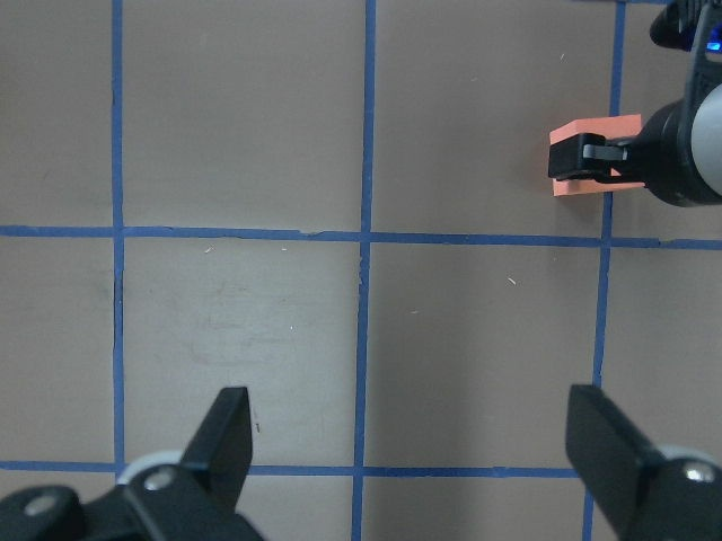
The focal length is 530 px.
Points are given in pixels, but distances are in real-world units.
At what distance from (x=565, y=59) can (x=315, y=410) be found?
42.1 cm

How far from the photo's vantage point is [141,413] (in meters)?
0.519

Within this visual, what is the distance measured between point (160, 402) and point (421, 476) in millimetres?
270

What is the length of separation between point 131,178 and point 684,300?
0.556 metres

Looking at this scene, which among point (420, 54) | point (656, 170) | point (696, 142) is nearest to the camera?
point (696, 142)

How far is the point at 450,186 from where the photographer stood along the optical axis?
0.512 metres

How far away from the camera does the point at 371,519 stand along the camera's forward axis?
0.535 metres

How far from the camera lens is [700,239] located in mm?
525

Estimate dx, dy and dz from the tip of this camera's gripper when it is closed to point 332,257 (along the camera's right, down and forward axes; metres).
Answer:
(-0.048, -0.049, 0.354)

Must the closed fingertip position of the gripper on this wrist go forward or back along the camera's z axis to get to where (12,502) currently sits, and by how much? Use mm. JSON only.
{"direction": "back", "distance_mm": 67}

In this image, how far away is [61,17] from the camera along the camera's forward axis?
48.7cm

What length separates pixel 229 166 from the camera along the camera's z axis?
1.650 feet

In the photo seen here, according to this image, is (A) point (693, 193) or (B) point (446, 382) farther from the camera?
(B) point (446, 382)

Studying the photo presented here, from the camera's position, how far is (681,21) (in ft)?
1.147

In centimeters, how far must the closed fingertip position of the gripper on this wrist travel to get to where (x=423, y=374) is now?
37.5

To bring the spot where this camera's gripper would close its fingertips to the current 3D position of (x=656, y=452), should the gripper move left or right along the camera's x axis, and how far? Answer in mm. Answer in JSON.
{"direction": "right", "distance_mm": 48}

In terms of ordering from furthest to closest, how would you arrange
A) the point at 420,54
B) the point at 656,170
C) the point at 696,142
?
the point at 420,54, the point at 656,170, the point at 696,142

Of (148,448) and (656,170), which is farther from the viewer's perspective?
(148,448)

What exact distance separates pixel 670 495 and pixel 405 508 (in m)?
0.489

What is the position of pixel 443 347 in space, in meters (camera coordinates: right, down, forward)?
(0.073, 0.079, 0.524)

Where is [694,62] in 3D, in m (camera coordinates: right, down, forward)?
(0.194, -0.123, 0.313)

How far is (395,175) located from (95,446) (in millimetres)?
399

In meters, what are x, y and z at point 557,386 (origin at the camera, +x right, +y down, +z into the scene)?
(0.189, 0.118, 0.531)

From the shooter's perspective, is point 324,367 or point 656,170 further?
point 324,367

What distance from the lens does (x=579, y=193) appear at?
1.694ft

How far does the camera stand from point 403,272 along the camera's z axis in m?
0.517

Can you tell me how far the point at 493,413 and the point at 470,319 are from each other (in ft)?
0.324
